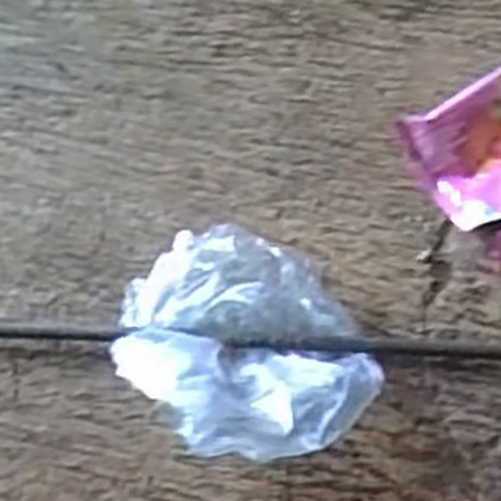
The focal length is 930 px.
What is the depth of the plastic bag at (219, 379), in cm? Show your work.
Endpoints: (158, 256), (331, 443)
True size ~ 17.5 cm
Apparent size = sqrt((331 - 158)**2 + (443 - 256)**2) = 255 px
Depth = focal length * true size / apparent size = 930 * 17.5 / 255 = 63.8 cm
